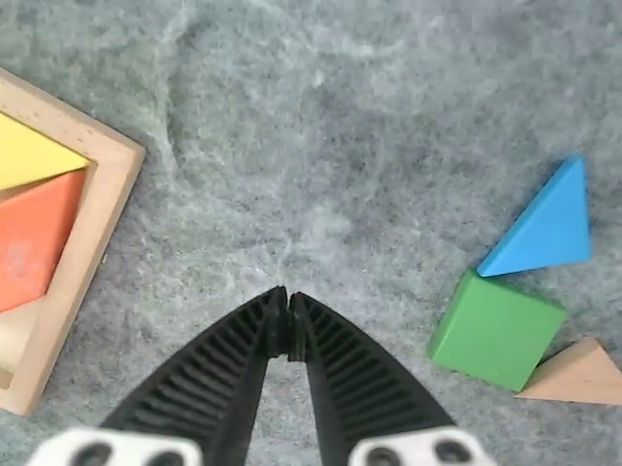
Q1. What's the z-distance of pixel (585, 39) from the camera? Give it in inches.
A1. 5.1 in.

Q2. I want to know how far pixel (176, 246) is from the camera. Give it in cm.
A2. 15.7 cm.

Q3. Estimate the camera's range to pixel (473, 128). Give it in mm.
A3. 140 mm.

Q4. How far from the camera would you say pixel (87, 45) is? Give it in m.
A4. 0.136 m.

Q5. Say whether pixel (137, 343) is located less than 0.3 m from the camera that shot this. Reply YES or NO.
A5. YES.

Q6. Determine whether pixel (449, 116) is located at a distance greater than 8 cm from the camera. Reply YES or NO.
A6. YES.

